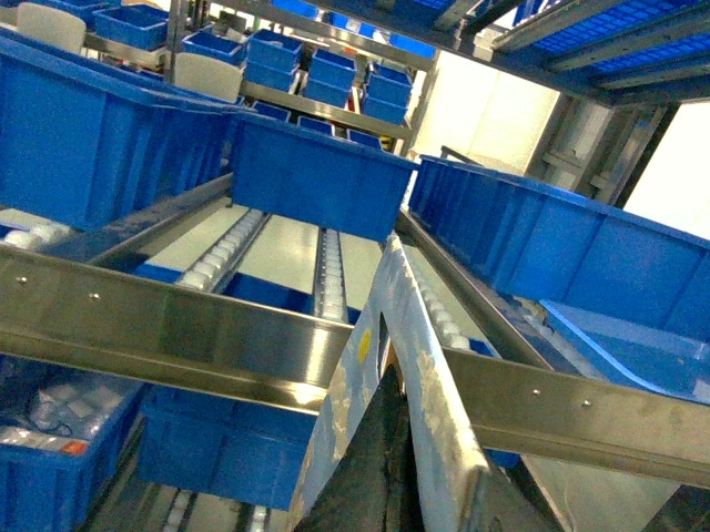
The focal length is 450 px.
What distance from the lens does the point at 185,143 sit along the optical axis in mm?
661

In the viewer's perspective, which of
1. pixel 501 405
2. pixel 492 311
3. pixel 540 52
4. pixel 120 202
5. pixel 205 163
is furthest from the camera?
pixel 540 52

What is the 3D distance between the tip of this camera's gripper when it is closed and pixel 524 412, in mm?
401

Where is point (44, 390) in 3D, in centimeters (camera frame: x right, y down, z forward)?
(-67.0, 24.3, 93.1)

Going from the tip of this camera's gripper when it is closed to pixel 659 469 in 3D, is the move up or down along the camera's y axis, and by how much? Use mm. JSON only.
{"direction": "down", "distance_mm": 179}

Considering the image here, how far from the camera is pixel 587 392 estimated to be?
45.4cm

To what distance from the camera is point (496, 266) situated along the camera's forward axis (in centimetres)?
70.6

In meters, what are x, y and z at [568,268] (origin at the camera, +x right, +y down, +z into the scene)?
(0.300, -0.010, 0.649)

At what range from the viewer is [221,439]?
2.588 feet

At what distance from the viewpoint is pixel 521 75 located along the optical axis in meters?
1.15

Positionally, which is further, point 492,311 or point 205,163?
point 205,163

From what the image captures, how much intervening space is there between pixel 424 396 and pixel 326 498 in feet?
0.08

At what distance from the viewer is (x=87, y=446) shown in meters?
0.70

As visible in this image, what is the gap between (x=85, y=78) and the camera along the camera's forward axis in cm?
45.1

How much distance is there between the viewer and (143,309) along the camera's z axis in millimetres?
386

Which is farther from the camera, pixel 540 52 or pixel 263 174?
pixel 540 52

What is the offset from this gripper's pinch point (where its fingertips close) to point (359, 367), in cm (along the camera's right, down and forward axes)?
(-1.0, 0.4, 3.1)

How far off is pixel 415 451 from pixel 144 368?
0.40 metres

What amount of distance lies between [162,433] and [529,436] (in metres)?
0.63

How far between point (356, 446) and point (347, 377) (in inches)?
2.79

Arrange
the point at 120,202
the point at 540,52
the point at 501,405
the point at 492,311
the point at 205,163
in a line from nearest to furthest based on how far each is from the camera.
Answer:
the point at 501,405 → the point at 120,202 → the point at 492,311 → the point at 205,163 → the point at 540,52

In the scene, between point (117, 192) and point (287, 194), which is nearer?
point (117, 192)

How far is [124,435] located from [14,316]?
1.839 ft

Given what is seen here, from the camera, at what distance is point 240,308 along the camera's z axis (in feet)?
1.30

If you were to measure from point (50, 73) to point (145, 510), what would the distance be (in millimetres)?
722

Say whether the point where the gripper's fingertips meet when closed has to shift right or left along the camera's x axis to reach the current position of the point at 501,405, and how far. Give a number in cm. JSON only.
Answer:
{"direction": "right", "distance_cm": 13.1}

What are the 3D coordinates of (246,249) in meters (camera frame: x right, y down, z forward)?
(-0.179, -0.040, 0.684)
